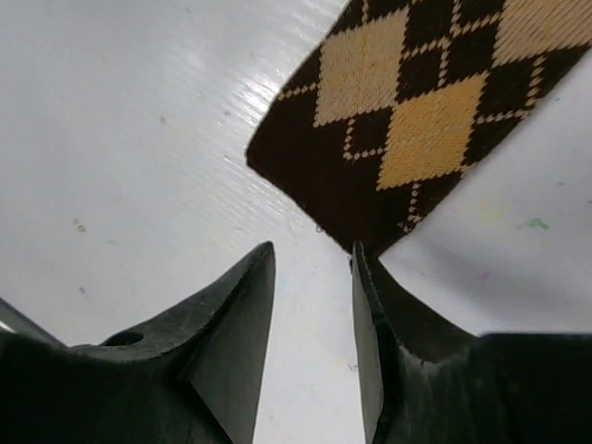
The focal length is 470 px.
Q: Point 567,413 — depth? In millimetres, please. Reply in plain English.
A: Point 567,413 sits about 30 mm away.
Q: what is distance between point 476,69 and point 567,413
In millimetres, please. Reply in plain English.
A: About 150 mm, straight-line.
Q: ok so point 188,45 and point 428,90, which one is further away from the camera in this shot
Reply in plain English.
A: The farther one is point 188,45.
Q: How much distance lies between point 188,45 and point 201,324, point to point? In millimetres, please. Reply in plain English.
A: Best guess: 153 mm.
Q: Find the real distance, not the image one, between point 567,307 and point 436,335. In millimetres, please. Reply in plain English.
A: 134 mm
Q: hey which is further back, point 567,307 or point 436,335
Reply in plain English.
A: Point 567,307 is the farther one.
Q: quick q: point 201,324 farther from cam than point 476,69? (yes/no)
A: no
